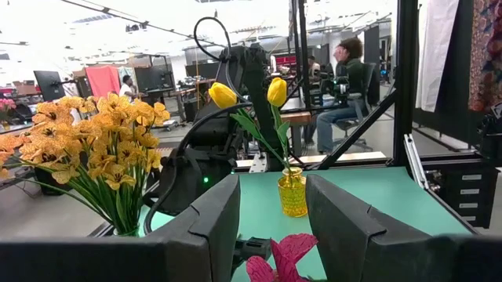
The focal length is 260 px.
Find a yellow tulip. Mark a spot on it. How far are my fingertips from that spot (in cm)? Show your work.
Where the fingertips would meet: pixel (276, 187), depth: about 11.0 cm
Yellow tulip: pixel (222, 94), depth: about 41.6 cm
Forward = object depth - fingertip depth = 41.6 - 11.0 = 30.6 cm
Right of the fingertips: about -6.0 cm
Down from the fingertips: about -9.9 cm
Straight-line distance = sqrt(forward^2 + right^2 + down^2) = sqrt(30.6^2 + (-6.0)^2 + (-9.9)^2) = 32.7 cm
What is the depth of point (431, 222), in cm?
49.9
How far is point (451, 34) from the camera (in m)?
2.918
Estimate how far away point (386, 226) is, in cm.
6.2
